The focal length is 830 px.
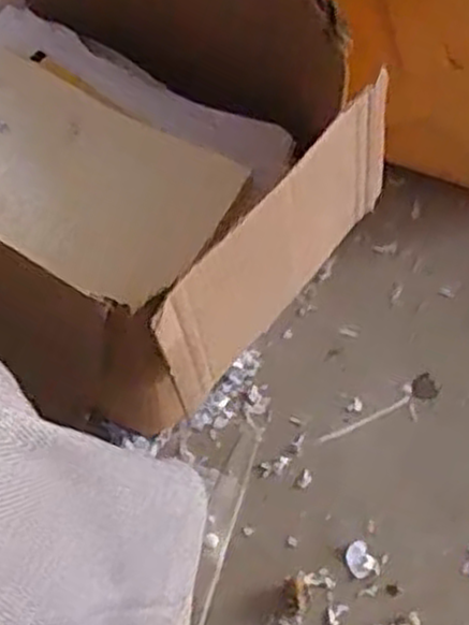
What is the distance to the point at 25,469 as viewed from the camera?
0.299 m

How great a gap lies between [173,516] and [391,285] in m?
0.389

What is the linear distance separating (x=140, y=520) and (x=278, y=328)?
0.369 metres

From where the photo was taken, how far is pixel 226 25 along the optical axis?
670 mm

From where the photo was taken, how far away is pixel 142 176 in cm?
65.1

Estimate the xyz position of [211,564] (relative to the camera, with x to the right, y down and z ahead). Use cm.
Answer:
(-1.9, 20.6, 68.7)

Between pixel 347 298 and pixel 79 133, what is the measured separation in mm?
296

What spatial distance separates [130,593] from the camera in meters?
0.447

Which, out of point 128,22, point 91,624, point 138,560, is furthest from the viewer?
point 128,22

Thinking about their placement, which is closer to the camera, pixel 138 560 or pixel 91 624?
pixel 91 624

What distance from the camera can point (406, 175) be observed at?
84.2 centimetres

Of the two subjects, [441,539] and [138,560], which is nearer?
[138,560]

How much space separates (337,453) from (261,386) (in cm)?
8.9

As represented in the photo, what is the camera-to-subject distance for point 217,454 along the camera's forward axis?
0.727 m

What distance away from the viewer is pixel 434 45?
0.675 m

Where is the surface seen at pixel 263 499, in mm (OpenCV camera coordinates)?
(24, 159, 713)

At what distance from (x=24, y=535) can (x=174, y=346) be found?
22.9 centimetres

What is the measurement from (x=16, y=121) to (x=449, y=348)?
0.433m

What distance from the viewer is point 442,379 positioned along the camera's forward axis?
758 millimetres

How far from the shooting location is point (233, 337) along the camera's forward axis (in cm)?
59.5

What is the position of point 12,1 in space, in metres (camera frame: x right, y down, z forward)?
(-0.197, -0.276, 0.718)

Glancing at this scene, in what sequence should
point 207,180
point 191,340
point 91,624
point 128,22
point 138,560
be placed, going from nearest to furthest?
1. point 91,624
2. point 138,560
3. point 191,340
4. point 207,180
5. point 128,22

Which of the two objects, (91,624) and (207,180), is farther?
(207,180)
